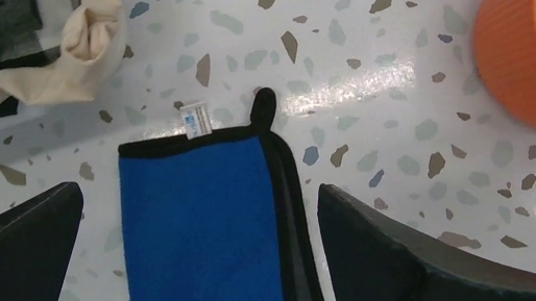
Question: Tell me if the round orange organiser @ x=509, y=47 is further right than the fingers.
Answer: Yes

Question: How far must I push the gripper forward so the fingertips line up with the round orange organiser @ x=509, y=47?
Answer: 120 millimeters

